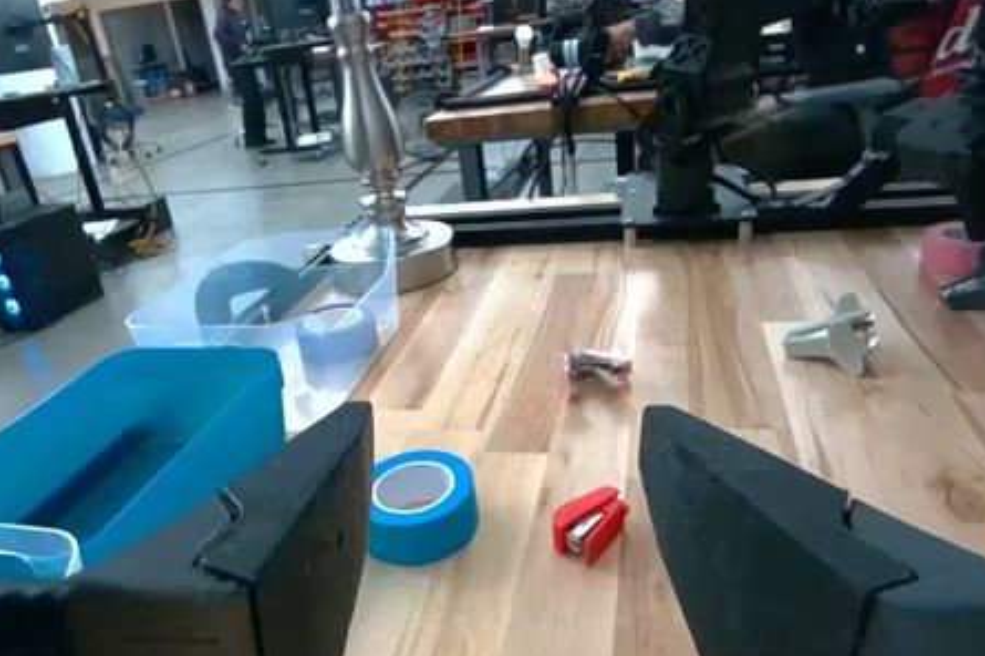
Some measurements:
Relative to where the gripper currently aims, the blue tape roll located at column 423, row 528 lies 0.022m to the left and 0.154m down.
In the gripper's forward direction, the gap from the tips to the blue tape roll located at column 423, row 528 measures 0.196m.
